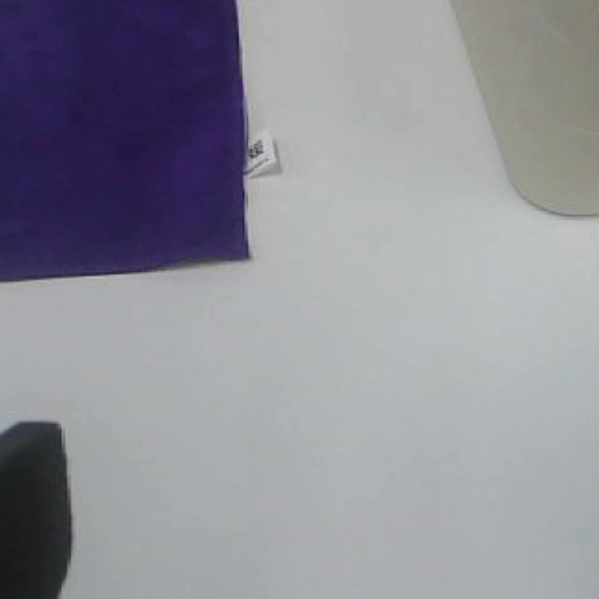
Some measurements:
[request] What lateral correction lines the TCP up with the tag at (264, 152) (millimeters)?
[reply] 52 millimeters to the left
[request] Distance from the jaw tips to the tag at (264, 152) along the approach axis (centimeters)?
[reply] 36.2 centimeters
